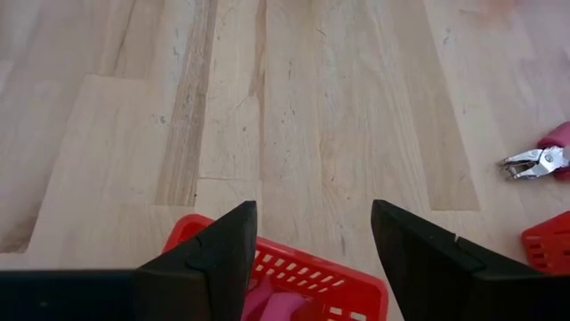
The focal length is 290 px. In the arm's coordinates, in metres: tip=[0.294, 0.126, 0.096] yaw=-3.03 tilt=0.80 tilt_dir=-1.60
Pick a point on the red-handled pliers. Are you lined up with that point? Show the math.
Red-handled pliers: pixel (543, 160)
Spot straight below the gripper: (279, 248)
Gap right in the picture ~ 0.238 m
Gap up in the picture ~ 0.081 m
Picture right, in the arm's axes = (cos(yaw), sin(yaw)) = (cos(-3.03), sin(-3.03)) = (-0.994, -0.111)
Picture up, in the arm's axes = (-sin(yaw), cos(yaw)) = (0.111, -0.994)
Move = gap right * picture right + gap up * picture up = 0.238 * (-0.994, -0.111) + 0.081 * (0.111, -0.994) = (-0.228, -0.107) m
Goal = tip + move = (0.294, 0.126) + (-0.228, -0.107) = (0.066, 0.019) m
Distance to move = sqrt((-0.228)**2 + (-0.107)**2) = 0.252 m
Lined up (within 0.02 m)? 0.252 >= 0.02, so no
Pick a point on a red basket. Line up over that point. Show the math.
Red basket: pixel (347, 293)
Spot straight below the gripper: (279, 248)
Gap right in the picture ~ 0.033 m
Gap up in the picture ~ -0.029 m
Picture right, in the arm's axes = (cos(yaw), sin(yaw)) = (cos(-3.03), sin(-3.03)) = (-0.994, -0.111)
Picture up, in the arm's axes = (-sin(yaw), cos(yaw)) = (0.111, -0.994)
Move = gap right * picture right + gap up * picture up = 0.033 * (-0.994, -0.111) + (-0.029) * (0.111, -0.994) = (-0.036, 0.025) m
Goal = tip + move = (0.294, 0.126) + (-0.036, 0.025) = (0.258, 0.151) m
Distance to move = sqrt((-0.036)**2 + 0.025**2) = 0.044 m
Lined up before moving (within 0.02 m)? 0.044 >= 0.02, so no
